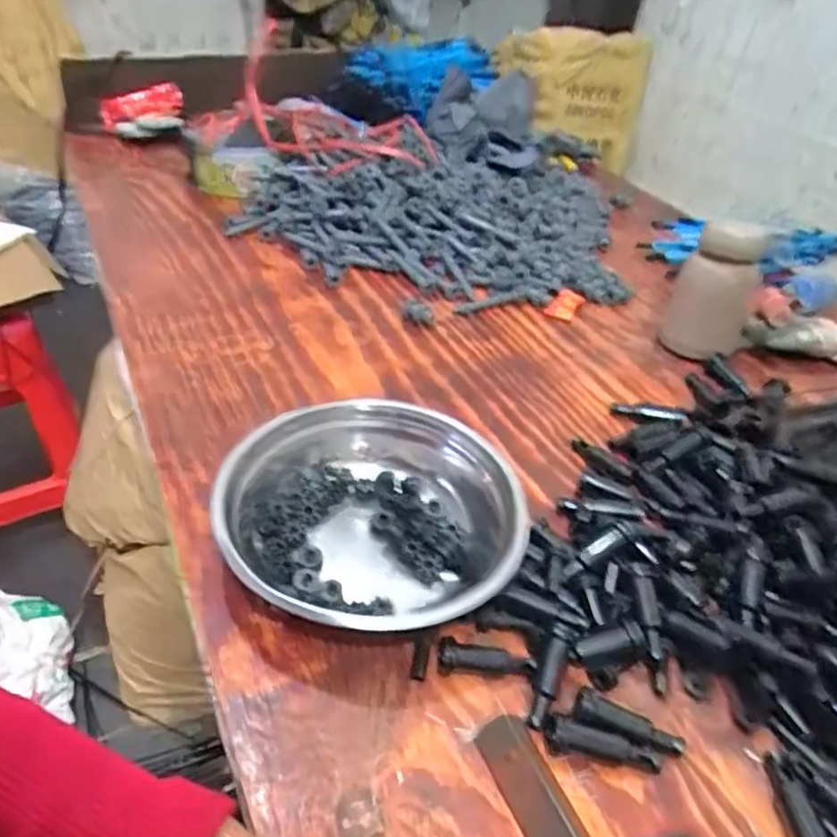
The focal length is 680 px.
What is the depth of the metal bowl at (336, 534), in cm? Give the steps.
Endpoints: (209, 518), (530, 518)
Physical size ≈ 24.4 cm
Size in the image = 530 - 209 = 321 px
Distance from the camera = focal length * physical size / size in the image = 680 * 24.4 / 321 = 51.7 cm
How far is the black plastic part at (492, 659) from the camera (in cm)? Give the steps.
Endpoints: (437, 657), (533, 664)
Physical size ≈ 6.5 cm
Size in the image = sqrt((533 - 437)^2 + (664 - 657)^2) = 96 px
Distance from the camera = focal length * physical size / size in the image = 680 * 6.5 / 96 = 46.0 cm
